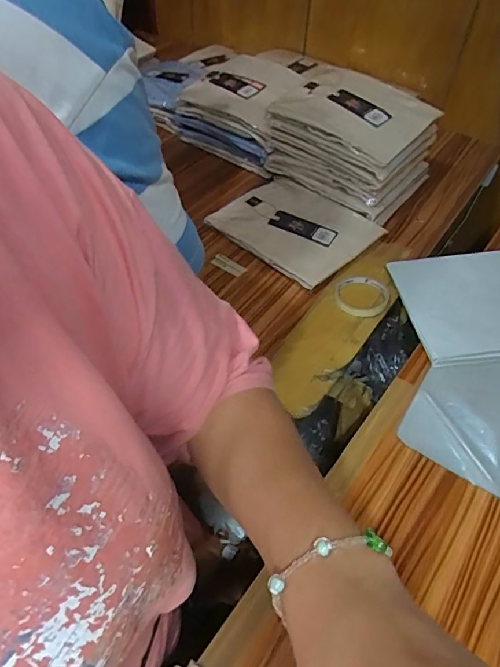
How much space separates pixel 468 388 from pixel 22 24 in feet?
1.979

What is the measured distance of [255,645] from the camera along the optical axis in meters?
0.432

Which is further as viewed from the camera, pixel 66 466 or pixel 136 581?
pixel 136 581

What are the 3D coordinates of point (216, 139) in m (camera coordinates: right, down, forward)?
(-0.073, -0.416, 0.973)

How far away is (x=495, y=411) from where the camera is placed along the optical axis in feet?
1.933

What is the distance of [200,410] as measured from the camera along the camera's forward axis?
31.1 centimetres

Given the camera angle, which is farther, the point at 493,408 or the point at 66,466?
the point at 493,408

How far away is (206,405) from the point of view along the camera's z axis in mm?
313

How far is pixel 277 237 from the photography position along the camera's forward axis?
2.608ft

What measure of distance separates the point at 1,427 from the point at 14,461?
0.046 feet

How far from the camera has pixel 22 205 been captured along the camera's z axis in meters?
0.174

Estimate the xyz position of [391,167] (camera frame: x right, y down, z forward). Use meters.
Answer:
(0.242, -0.284, 0.775)

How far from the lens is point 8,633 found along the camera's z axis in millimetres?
185

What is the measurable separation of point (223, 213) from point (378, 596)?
0.751 metres

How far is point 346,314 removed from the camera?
70.2 centimetres

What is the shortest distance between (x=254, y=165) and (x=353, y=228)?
27.9cm

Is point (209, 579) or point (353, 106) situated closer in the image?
point (353, 106)

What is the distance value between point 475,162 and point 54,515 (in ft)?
3.976

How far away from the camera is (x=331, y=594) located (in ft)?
0.580

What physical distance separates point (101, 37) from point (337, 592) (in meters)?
0.336

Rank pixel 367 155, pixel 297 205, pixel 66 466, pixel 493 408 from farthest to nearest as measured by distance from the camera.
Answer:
pixel 297 205 → pixel 367 155 → pixel 493 408 → pixel 66 466

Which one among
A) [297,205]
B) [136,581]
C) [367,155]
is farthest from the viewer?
[297,205]

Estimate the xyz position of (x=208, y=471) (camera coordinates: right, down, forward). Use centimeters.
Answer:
(-2.8, 9.4, 30.7)
